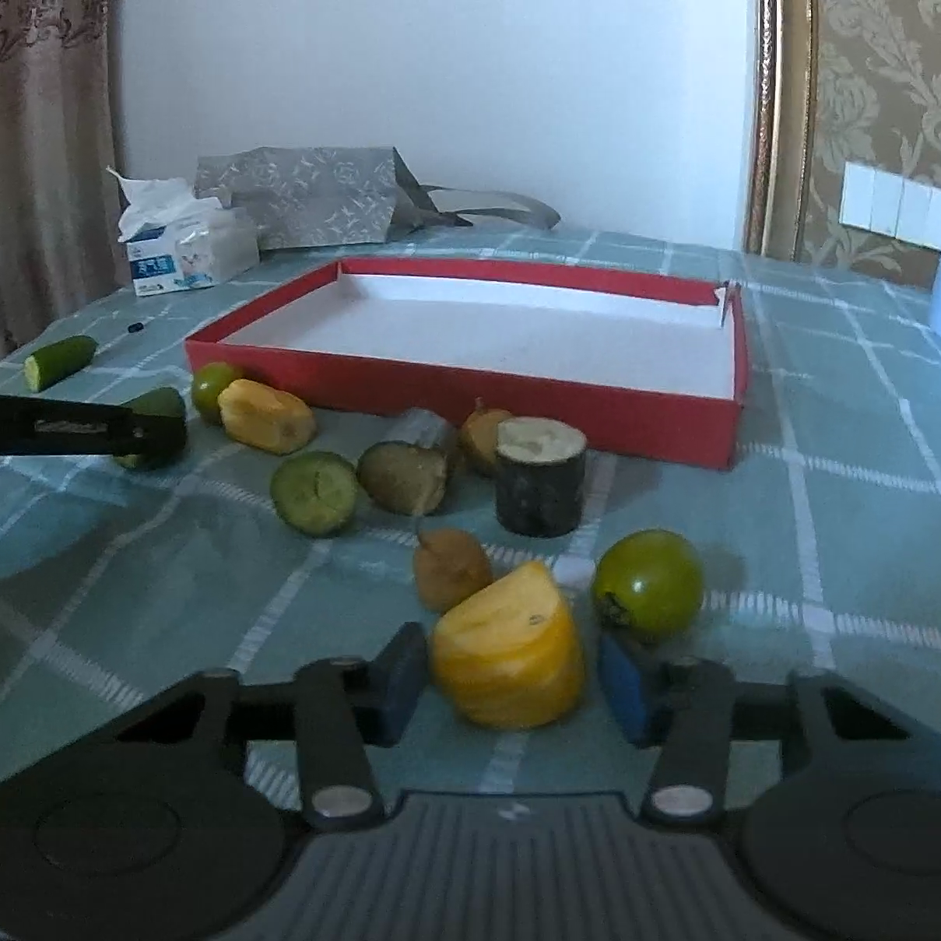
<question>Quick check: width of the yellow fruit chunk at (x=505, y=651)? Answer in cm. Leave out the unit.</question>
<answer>3.8</answer>
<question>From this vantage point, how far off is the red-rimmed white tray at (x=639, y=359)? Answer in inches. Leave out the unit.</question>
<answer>13.4</answer>
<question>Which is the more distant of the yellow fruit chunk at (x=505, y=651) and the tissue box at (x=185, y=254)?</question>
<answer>tissue box</answer>
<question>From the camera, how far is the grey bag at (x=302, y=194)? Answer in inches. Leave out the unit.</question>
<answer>23.3</answer>
